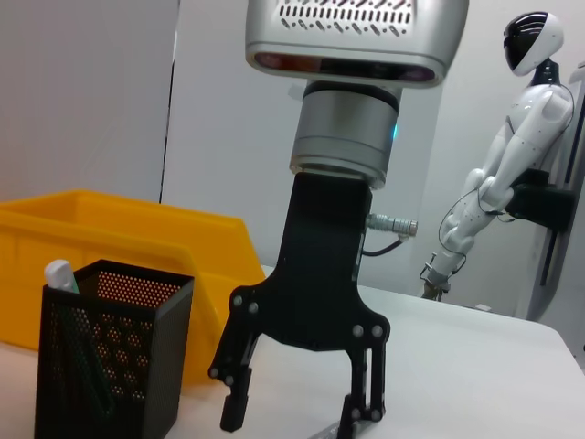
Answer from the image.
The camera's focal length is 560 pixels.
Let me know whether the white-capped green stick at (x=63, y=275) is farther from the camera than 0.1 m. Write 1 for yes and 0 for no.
1
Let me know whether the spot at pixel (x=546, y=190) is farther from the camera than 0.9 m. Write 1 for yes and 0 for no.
1
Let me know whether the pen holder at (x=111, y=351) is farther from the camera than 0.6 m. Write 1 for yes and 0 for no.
0
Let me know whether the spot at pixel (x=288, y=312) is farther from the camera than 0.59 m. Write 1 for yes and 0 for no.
0
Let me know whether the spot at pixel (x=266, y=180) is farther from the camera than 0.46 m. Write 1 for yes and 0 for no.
1
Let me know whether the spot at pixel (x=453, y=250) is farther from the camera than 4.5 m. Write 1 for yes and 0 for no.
0
